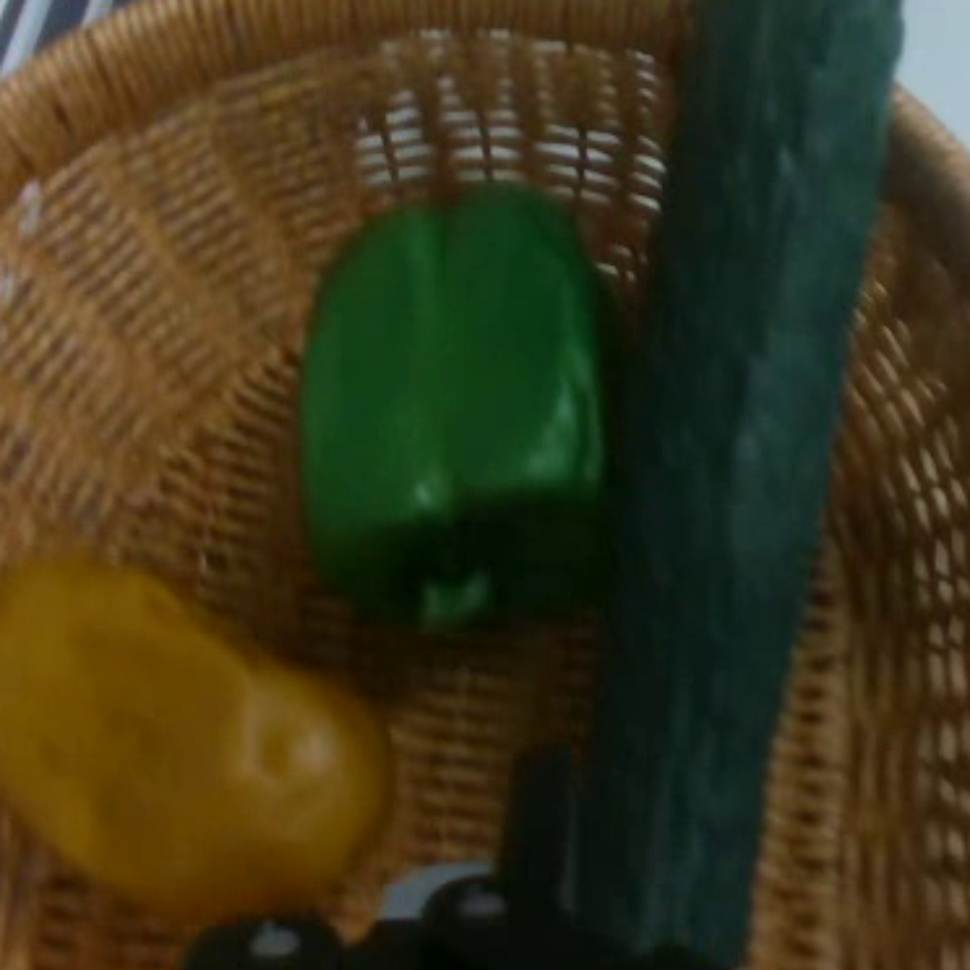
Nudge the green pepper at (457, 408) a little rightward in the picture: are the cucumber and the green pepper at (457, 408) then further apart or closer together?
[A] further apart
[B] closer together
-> B
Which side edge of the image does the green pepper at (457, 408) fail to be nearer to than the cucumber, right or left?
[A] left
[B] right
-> B
